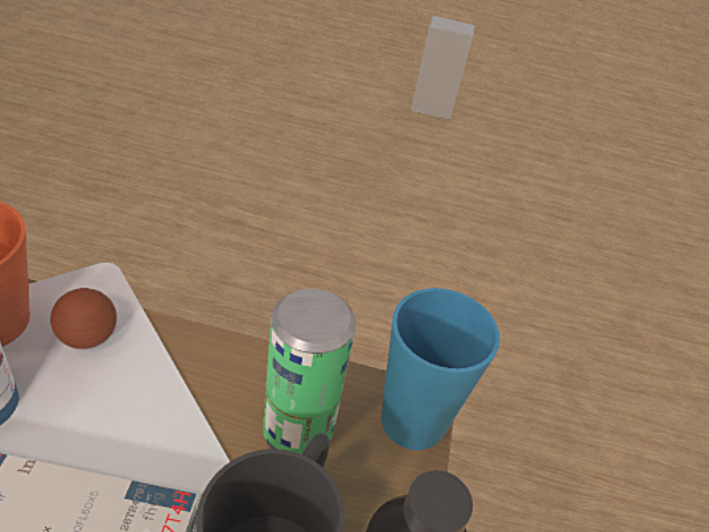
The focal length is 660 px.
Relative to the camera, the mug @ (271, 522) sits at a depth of 44.4 cm.
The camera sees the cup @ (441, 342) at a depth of 49.9 cm.
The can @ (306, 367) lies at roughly 40.6 cm from the camera.
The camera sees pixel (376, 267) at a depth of 188.0 cm.
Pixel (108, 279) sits 58.5 cm from the camera.
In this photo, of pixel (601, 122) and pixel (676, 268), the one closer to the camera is pixel (676, 268).
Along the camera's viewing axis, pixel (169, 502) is 42.4 cm out.
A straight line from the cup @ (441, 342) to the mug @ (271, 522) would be 17.5 cm long.
